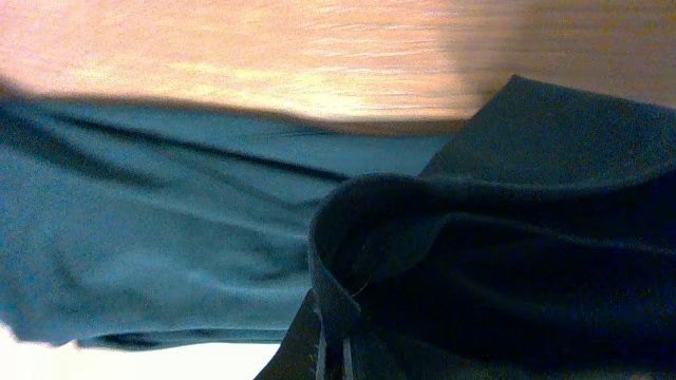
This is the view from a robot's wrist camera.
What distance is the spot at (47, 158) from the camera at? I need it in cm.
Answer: 25.5
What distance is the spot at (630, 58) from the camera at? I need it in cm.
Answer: 15.3
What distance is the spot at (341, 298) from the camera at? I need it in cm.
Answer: 8.4
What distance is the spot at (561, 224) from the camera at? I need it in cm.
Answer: 17.8
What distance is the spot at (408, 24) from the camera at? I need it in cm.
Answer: 17.5
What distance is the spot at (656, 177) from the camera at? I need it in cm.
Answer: 16.0
